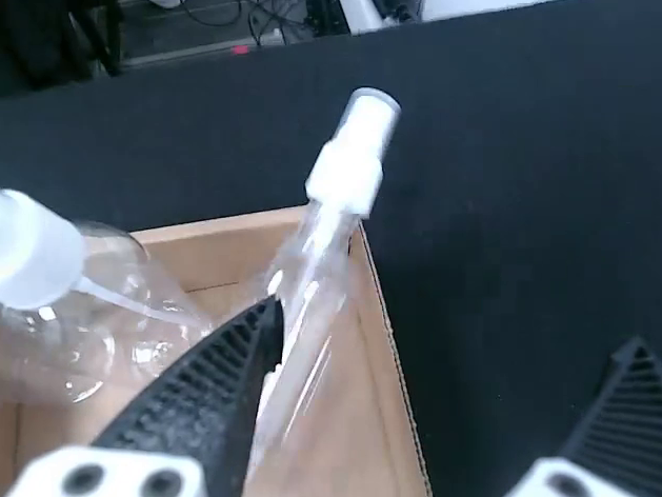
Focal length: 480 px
- Quick one: depth of the point at [102, 119]? Use inches.
- 9.6 inches
- Give me the range from the camera to the point at [183, 236]. Use inches.
- 7.3 inches
- What's the 3D distance the point at [449, 39] to the point at [496, 163]? Use inches.
- 3.0 inches
